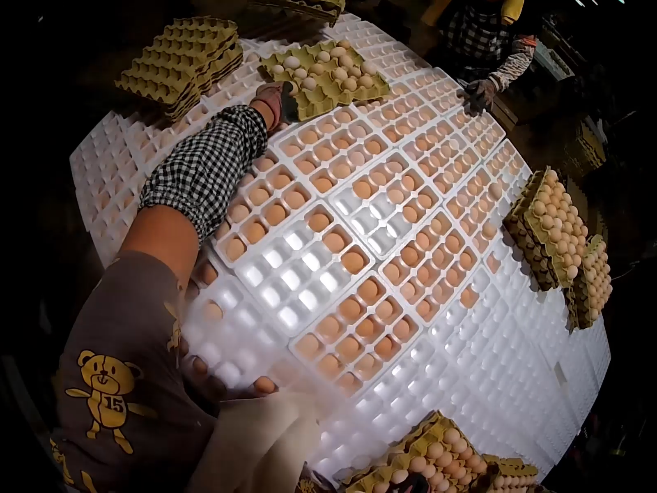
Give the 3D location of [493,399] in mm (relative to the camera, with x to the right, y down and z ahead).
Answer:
(450, 431, 492)

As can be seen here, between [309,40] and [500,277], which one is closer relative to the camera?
[500,277]

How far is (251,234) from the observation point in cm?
52.6

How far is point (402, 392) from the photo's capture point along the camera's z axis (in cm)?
47.9

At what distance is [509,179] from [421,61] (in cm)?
53.7

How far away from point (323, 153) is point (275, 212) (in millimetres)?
186

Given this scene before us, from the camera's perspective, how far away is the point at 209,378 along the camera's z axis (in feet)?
1.429

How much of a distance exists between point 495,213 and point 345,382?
23.73 inches

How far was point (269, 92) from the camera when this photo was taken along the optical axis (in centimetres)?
36.7

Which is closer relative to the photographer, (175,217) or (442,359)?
(175,217)

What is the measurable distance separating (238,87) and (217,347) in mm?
657

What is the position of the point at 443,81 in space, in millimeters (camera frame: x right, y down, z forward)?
(392, -582, 678)

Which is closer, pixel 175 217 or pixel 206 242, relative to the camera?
pixel 175 217

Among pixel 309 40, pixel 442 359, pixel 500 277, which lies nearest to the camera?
pixel 442 359

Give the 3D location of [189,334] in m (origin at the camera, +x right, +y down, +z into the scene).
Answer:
(-0.294, 0.181, 0.446)

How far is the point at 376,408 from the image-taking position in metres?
0.459

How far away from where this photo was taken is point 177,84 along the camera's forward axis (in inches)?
17.21

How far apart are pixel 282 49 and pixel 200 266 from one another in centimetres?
69.6

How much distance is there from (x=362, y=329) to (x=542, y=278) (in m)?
0.591

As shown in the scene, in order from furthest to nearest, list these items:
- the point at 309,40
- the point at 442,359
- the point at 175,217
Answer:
1. the point at 309,40
2. the point at 442,359
3. the point at 175,217

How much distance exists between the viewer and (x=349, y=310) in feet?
1.704

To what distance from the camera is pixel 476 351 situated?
0.514m

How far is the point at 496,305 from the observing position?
549 mm
